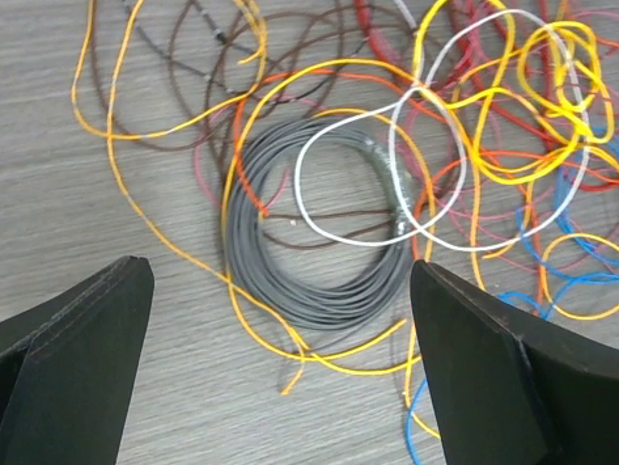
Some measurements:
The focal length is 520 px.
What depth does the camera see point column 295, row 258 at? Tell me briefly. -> The camera depth at point column 295, row 258 is 0.296 m.
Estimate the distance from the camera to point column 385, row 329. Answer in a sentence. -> The camera sees point column 385, row 329 at a depth of 0.314 m.
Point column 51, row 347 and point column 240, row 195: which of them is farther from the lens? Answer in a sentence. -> Between point column 51, row 347 and point column 240, row 195, the greater distance from the camera belongs to point column 240, row 195.
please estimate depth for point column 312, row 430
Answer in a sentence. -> Point column 312, row 430 has a depth from the camera of 0.299 m.
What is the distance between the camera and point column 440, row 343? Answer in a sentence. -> From where the picture was taken, point column 440, row 343 is about 0.122 m away.
